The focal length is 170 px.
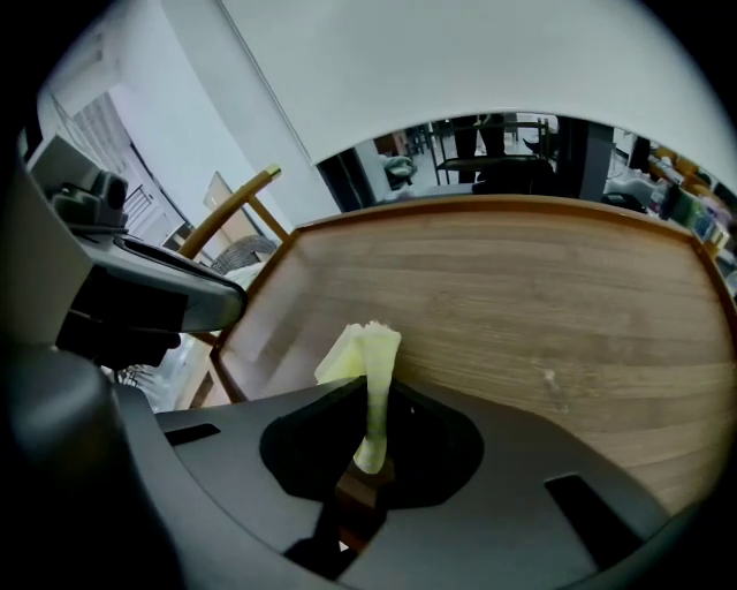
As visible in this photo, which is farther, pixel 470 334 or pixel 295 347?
pixel 295 347

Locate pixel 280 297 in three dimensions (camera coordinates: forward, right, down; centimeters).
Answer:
(22.3, -13.0, 0.6)

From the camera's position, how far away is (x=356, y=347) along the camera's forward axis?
0.396ft

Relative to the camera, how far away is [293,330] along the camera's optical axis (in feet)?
0.581

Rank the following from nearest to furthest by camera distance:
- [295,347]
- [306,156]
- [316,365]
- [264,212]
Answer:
[316,365] → [295,347] → [264,212] → [306,156]

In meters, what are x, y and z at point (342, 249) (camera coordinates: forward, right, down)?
(0.224, -0.042, -0.058)

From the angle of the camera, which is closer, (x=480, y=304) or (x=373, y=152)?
(x=480, y=304)

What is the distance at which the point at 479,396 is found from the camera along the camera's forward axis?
0.270 ft

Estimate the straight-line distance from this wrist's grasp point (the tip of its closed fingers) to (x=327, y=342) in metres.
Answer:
0.056

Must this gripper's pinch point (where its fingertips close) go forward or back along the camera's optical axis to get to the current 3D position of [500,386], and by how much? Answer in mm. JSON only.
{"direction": "back", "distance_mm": 26}

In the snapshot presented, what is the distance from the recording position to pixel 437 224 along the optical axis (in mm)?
177

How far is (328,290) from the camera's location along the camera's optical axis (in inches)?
7.40

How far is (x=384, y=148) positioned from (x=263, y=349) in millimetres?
3595

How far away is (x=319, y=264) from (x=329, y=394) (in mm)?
182

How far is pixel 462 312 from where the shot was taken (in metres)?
0.115

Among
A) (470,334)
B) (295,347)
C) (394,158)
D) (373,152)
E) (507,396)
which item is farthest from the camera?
(394,158)

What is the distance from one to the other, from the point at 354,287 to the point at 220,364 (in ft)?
0.782

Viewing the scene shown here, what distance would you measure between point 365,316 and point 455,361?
0.260ft

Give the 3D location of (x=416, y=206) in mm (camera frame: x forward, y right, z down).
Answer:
(191, 49, -103)

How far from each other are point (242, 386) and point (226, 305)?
147mm

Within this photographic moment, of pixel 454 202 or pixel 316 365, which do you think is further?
pixel 454 202

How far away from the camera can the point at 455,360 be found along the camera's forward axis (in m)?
0.100

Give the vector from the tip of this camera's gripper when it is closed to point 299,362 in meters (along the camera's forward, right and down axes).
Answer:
(0.042, -0.062, 0.011)

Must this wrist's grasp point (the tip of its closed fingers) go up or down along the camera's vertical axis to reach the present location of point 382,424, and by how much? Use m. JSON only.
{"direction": "down", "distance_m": 0.025}

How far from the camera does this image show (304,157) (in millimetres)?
540

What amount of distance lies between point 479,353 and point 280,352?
180 millimetres

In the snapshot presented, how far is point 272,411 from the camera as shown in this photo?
0.178 ft
